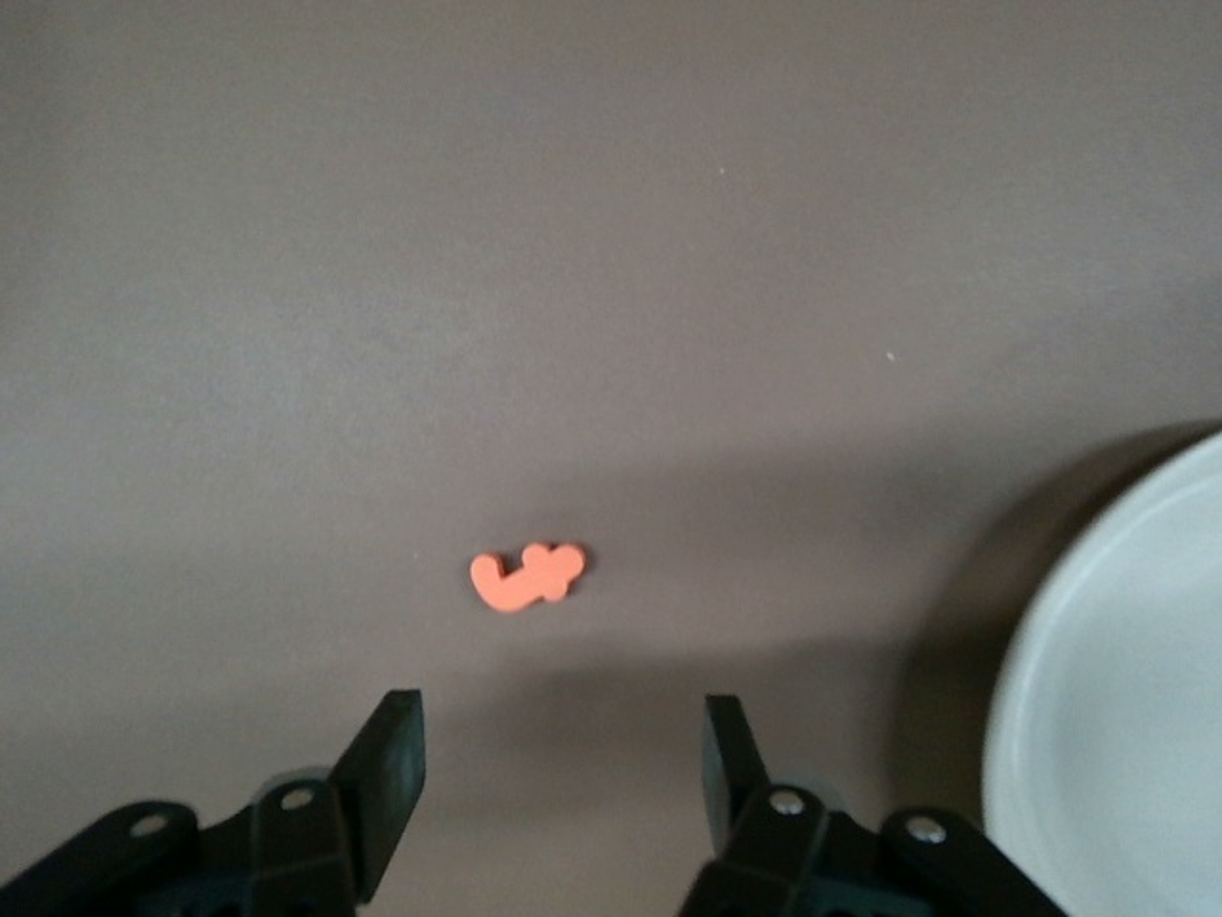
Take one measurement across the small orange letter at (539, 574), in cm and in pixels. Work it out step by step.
True size ~ 3.1 cm
Edges: (477, 587), (583, 565)
Size in pixels = sqrt((583 - 477)**2 + (587 - 565)**2) = 108 px
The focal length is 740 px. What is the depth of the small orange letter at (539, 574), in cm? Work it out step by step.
Depth = focal length * true size / size in pixels = 740 * 3.1 / 108 = 21.2 cm
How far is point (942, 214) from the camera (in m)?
0.204
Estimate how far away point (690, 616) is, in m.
0.212
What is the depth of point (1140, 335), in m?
0.203
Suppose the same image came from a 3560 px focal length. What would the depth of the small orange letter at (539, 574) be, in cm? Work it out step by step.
Depth = focal length * true size / size in pixels = 3560 * 3.1 / 108 = 102.2 cm
